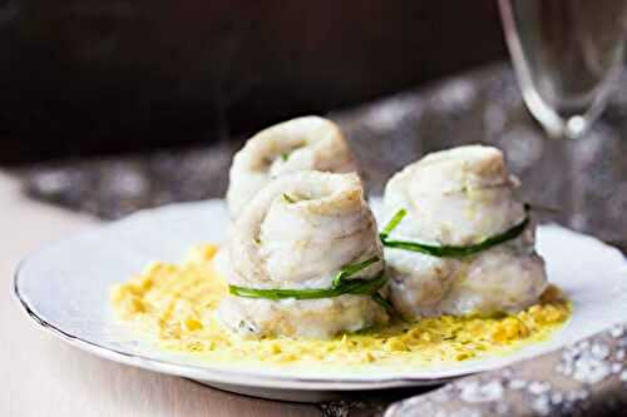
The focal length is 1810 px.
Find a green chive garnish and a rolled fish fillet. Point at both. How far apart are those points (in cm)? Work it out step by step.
Green chive garnish: at (327, 292), depth ≈ 59.9 cm
Rolled fish fillet: at (460, 221), depth ≈ 62.3 cm
Offset in the image plane ≈ 5.2 cm
Depth offset = 62.3 - 59.9 = 2.4 cm
Distance = √(offset in the image plane² + depth offset²) = √(5.2² + 2.4²) = 5.7 cm
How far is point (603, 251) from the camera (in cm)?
69.6
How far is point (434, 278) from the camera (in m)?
0.621
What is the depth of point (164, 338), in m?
0.609
